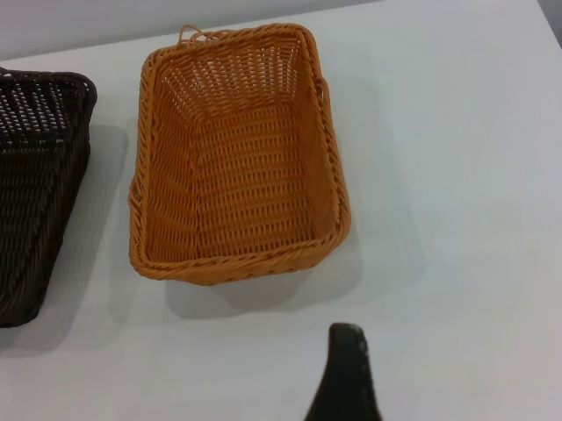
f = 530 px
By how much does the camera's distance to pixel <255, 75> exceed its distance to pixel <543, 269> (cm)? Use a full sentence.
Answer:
The depth of pixel <255, 75> exceeds that of pixel <543, 269> by 12.9cm.
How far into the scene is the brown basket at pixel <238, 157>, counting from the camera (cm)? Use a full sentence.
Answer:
Seen from the camera, the brown basket at pixel <238, 157> lies at a depth of 60.7cm.
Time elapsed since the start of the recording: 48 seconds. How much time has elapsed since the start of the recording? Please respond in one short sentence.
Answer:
The elapsed time is 48 seconds.
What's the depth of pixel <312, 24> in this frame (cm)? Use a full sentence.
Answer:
The distance from the camera to pixel <312, 24> comes out to 71.5cm.
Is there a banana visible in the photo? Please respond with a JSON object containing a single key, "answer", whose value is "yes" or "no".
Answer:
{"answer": "no"}
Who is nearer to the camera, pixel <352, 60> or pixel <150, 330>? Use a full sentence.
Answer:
Measured from the camera, the closer of pixel <352, 60> and pixel <150, 330> is pixel <150, 330>.
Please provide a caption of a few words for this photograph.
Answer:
Two baskets on a white surface
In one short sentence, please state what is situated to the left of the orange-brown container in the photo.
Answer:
A black basket, only partly in view, is to the left of the orange-brown container.
